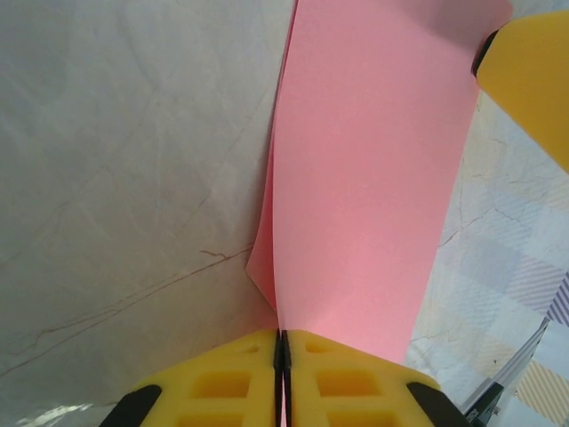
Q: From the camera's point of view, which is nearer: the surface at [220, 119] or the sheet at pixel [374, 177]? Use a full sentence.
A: From the camera's viewpoint, the closer of the surface at [220, 119] and the sheet at pixel [374, 177] is the surface at [220, 119].
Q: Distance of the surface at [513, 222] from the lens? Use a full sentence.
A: The distance between the lens and the surface at [513, 222] is 227 millimetres.
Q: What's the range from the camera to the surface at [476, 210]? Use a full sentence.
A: In this image, the depth of the surface at [476, 210] is roughly 175 millimetres.
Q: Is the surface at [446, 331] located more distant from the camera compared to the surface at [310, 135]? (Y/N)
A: Y
